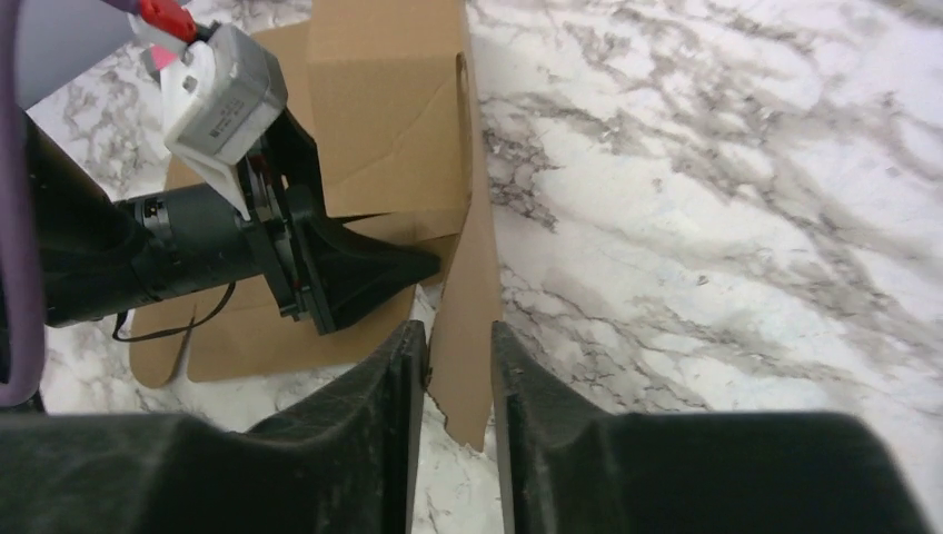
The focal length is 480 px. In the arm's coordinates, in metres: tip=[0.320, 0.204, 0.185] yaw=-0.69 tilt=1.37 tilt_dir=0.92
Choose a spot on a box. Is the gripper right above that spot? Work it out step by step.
Box: at (375, 60)
Spot straight below the gripper: (514, 428)
Error right in the picture: about -0.028 m
Error up in the picture: about 0.101 m
Picture right, in the arm's axes = (cos(yaw), sin(yaw)) = (cos(-0.69), sin(-0.69)) = (0.771, -0.637)
Picture up, in the arm's axes = (-sin(yaw), cos(yaw)) = (0.637, 0.771)
Move = error right * picture right + error up * picture up = -0.028 * (0.771, -0.637) + 0.101 * (0.637, 0.771) = (0.043, 0.096) m
Target = tip + move = (0.320, 0.204) + (0.043, 0.096) = (0.363, 0.300) m
Length of the move = sqrt(0.043^2 + 0.096^2) = 0.105 m
Lined up (within 0.02 m)? 0.105 >= 0.02, so no
